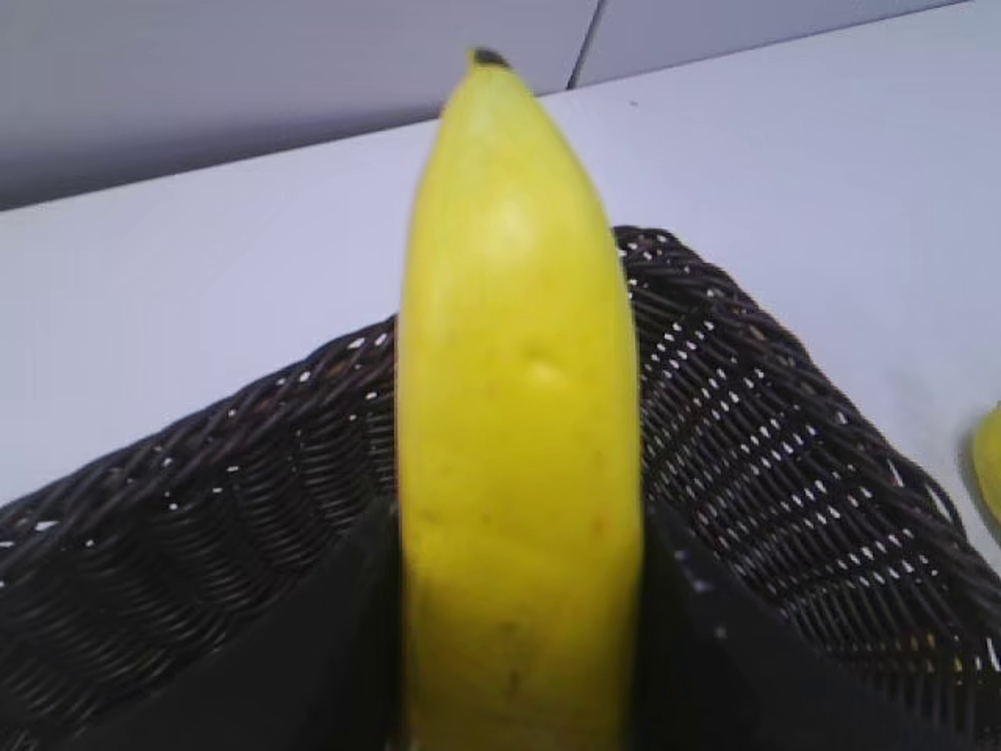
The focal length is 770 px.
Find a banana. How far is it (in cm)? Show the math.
Pixel: (516, 409)
Opposite edges: (395, 403), (636, 398)
Apparent size = sqrt((636 - 395)**2 + (403 - 398)**2) = 241 px
Physical size ~ 3.0 cm
Depth = focal length * physical size / apparent size = 770 * 3.0 / 241 = 9.6 cm
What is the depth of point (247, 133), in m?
0.41
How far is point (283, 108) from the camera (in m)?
0.41
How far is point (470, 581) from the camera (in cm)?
9.1
